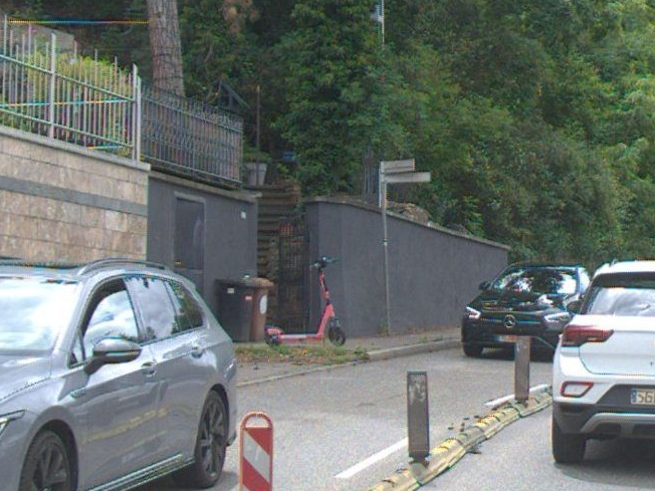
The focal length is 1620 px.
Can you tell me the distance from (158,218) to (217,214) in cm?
195

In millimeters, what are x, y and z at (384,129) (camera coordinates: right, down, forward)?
(995, -1929, 28362)

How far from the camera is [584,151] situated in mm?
41873

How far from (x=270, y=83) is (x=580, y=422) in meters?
25.7

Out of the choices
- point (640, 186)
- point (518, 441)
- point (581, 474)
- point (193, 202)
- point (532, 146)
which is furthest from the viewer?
point (640, 186)

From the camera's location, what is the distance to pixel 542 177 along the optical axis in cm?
3948

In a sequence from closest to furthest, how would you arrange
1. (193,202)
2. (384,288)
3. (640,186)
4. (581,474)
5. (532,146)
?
(581,474), (193,202), (384,288), (532,146), (640,186)

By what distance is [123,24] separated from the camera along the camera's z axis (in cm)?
3965

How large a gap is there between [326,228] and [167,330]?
16.3 m

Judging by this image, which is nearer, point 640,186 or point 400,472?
point 400,472

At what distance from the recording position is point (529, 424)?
15545 mm

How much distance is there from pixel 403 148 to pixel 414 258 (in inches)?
110

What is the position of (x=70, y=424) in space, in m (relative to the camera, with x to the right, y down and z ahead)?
(-1.32, 0.89, 8.72)

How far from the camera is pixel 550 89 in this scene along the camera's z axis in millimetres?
47242

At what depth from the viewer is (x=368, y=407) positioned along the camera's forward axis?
16988 millimetres

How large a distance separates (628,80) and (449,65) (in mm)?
20346

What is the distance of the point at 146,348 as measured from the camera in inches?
382

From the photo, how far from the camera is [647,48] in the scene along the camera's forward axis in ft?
179

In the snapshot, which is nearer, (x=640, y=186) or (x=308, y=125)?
(x=308, y=125)

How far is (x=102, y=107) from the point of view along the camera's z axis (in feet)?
75.4

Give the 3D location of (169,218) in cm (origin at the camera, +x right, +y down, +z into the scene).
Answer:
(-220, -36, 2341)

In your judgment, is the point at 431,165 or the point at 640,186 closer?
the point at 431,165

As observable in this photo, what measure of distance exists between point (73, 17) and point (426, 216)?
35.9 feet
